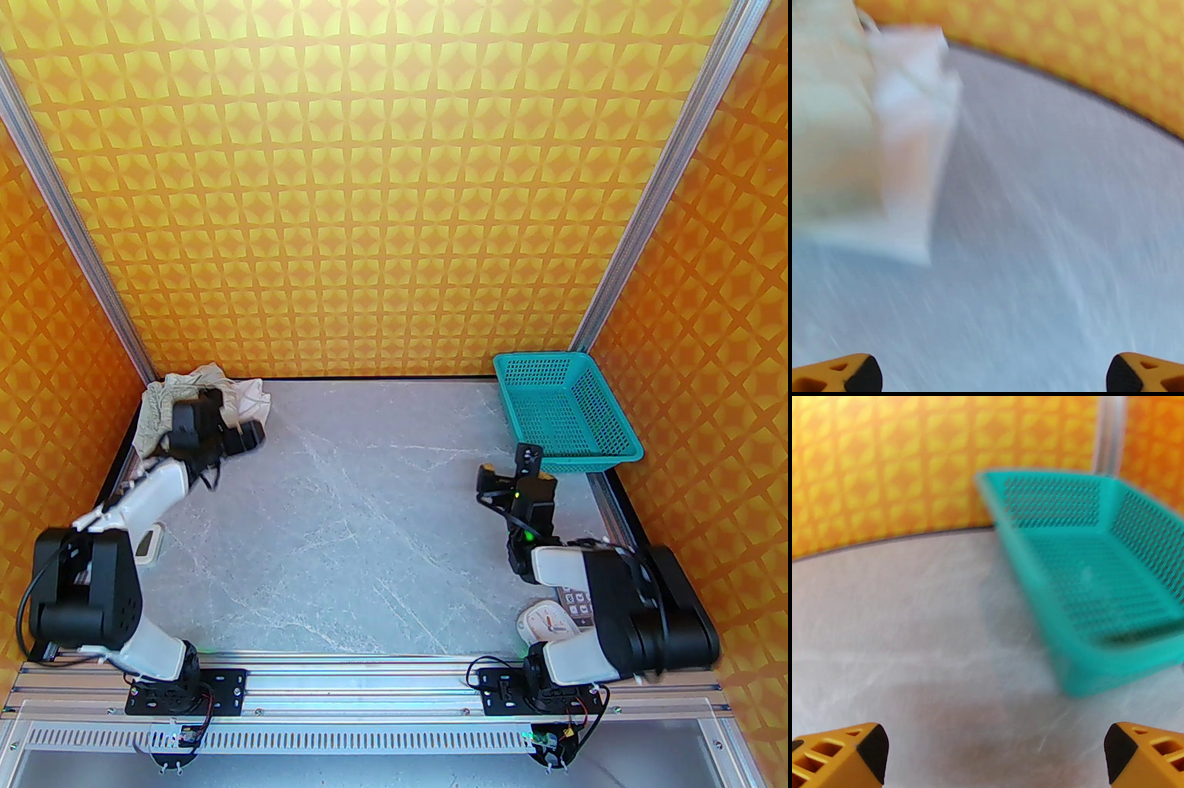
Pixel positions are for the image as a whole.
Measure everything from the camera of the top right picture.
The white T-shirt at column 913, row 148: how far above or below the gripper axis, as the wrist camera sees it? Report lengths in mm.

8 millimetres up

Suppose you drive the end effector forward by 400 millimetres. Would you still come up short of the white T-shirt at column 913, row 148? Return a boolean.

False

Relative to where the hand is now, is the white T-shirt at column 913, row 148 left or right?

Left

